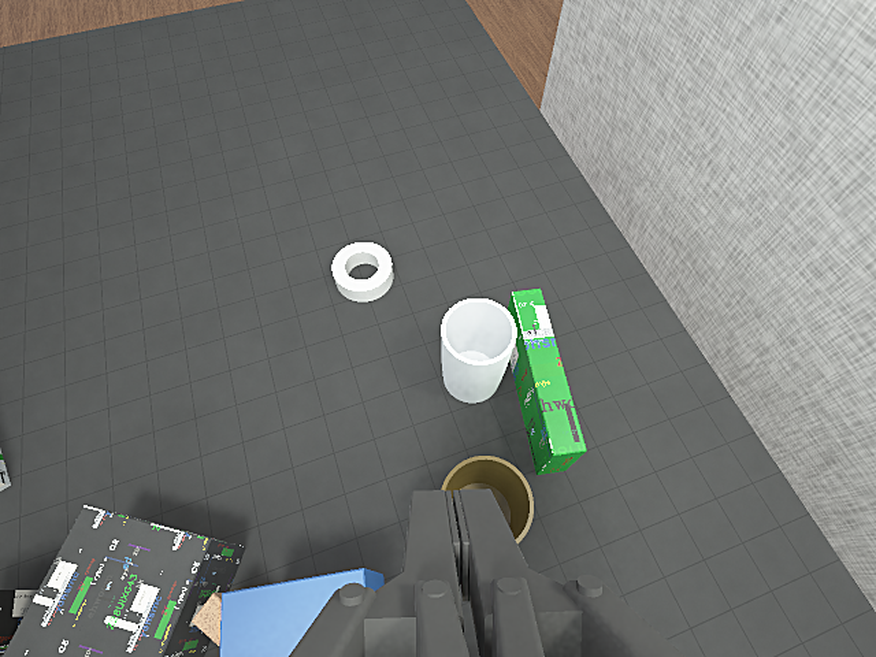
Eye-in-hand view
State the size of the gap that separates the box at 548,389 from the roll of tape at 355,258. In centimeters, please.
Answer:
approximately 11 cm
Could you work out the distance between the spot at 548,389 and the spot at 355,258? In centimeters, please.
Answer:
approximately 23 cm
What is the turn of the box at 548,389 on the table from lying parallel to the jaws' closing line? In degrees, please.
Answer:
approximately 83°
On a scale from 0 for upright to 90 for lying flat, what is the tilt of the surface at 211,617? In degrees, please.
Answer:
approximately 90°
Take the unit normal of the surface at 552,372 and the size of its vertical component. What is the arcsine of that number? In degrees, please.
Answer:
approximately 90°
